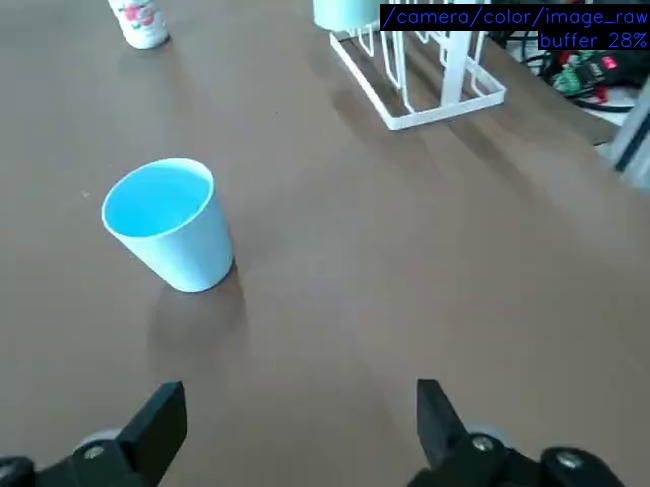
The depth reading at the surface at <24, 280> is thirty-four centimetres.
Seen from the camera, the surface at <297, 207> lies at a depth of thirty-six centimetres.
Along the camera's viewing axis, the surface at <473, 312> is twenty-eight centimetres out.
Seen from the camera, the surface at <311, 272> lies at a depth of thirty-one centimetres.
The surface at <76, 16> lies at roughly seventy-two centimetres from the camera.
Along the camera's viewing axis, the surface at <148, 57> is fifty-eight centimetres out.
